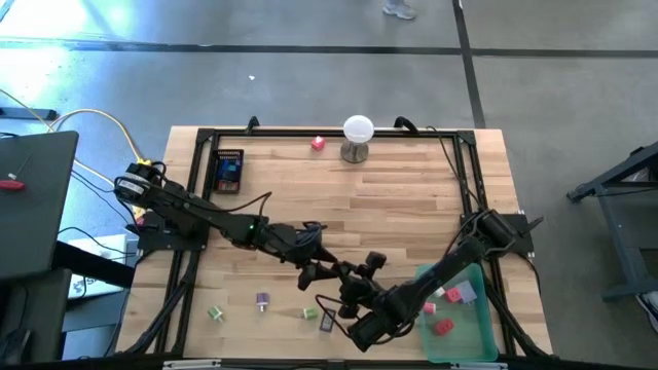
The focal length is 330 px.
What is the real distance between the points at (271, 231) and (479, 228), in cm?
44.1
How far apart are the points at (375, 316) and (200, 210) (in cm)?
43.9
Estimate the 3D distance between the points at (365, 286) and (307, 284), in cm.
13.3
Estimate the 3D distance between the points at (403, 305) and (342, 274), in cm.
23.0
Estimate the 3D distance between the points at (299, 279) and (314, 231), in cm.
11.2
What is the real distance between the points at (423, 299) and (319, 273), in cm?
25.6
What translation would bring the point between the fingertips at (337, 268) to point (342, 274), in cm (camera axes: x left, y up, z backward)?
-1.4, -2.2, -2.1
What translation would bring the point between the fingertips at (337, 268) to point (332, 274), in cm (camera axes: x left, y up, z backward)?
1.4, -0.7, 3.4
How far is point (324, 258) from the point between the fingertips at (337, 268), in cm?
4.6
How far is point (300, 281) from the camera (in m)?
0.74
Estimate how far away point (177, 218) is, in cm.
87.4
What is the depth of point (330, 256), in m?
0.86
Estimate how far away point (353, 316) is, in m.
0.82
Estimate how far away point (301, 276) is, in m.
0.74
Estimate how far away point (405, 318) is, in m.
0.66
